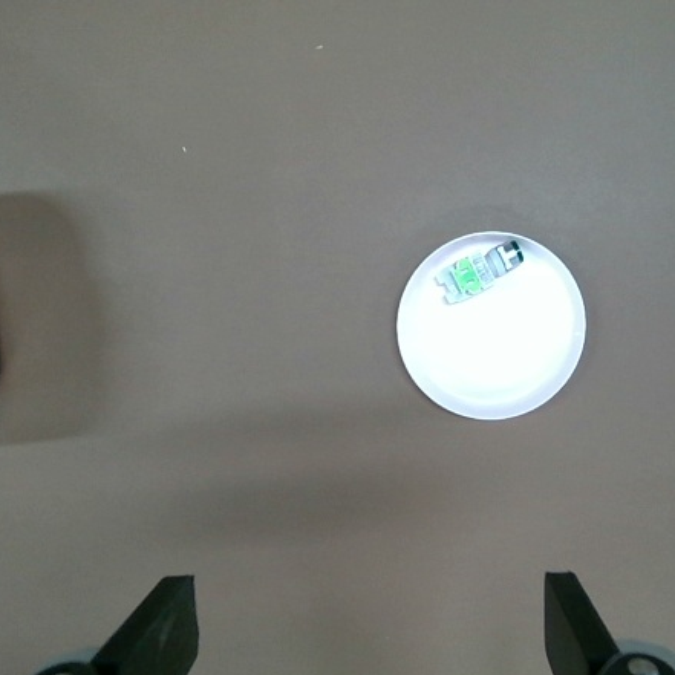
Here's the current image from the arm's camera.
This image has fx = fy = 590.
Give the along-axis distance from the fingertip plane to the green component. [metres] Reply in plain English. Around 0.415 meters to go.
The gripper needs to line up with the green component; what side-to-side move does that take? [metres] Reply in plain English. 0.068 meters right.
